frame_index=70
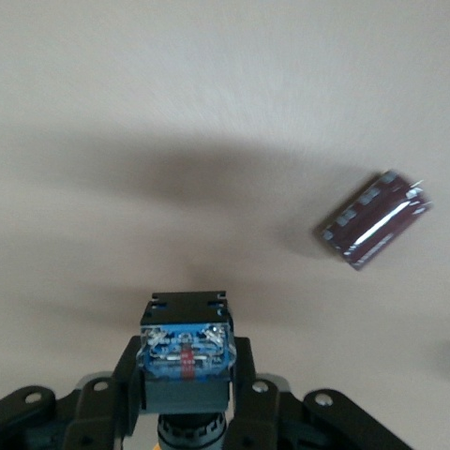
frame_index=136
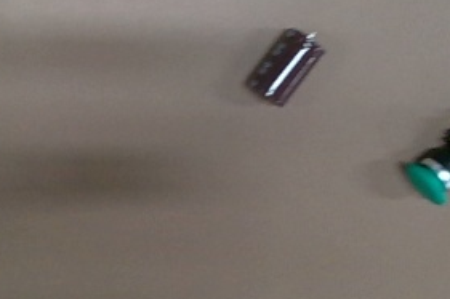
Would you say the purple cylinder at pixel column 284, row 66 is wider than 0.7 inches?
Yes
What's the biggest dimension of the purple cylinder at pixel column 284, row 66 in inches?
Approx. 2.3 inches
